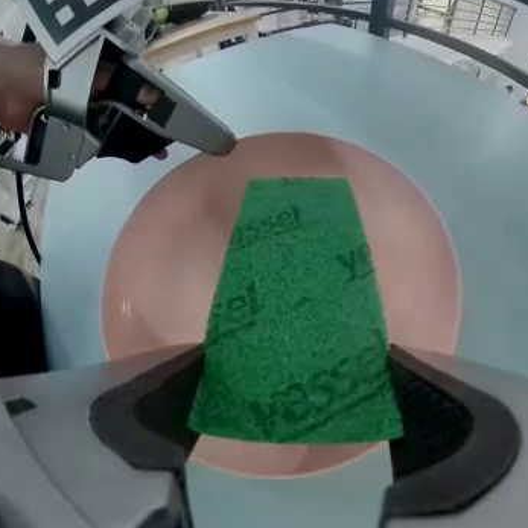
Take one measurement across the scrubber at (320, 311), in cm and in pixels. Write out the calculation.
Physical size ≈ 8.0 cm
Edges: (210, 311), (381, 311)
Size in the image = 381 - 210 = 171 px
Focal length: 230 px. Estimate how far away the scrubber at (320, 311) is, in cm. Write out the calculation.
Depth = focal length · physical size / size in the image = 230 · 8.0 / 171 = 10.8 cm
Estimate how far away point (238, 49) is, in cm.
47.7
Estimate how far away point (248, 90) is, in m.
0.351
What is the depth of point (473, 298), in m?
0.163
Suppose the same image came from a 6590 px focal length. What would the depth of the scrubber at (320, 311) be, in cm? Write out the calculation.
Depth = focal length · physical size / size in the image = 6590 · 8.0 / 171 = 308.3 cm
